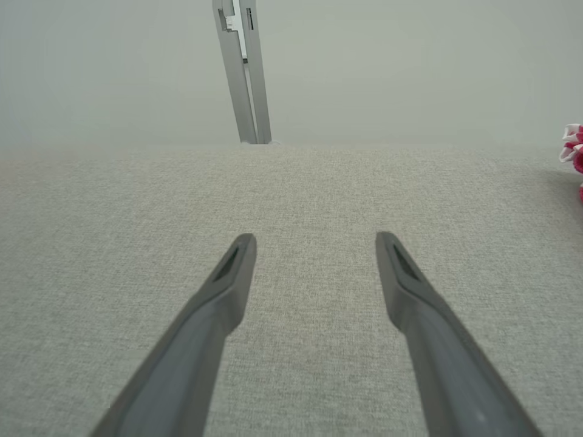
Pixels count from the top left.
distance from camera to the grey post: 0.62 m
depth to the spot at pixel (169, 153): 0.38 m
